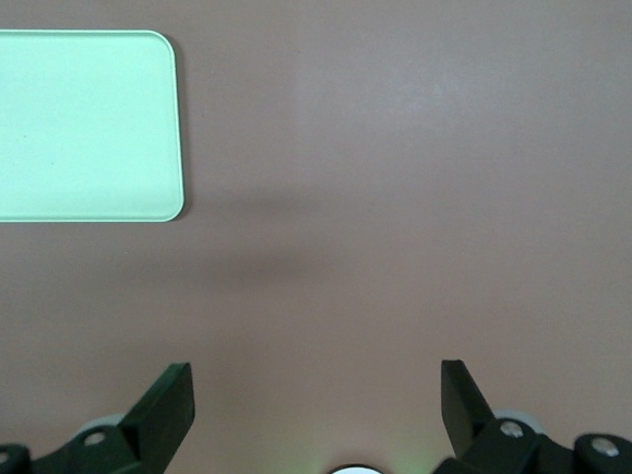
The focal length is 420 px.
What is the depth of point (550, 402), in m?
0.680
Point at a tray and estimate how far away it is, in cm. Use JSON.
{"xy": [86, 134], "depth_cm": 60.1}
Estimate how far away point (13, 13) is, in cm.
57.4
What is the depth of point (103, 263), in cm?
63.6
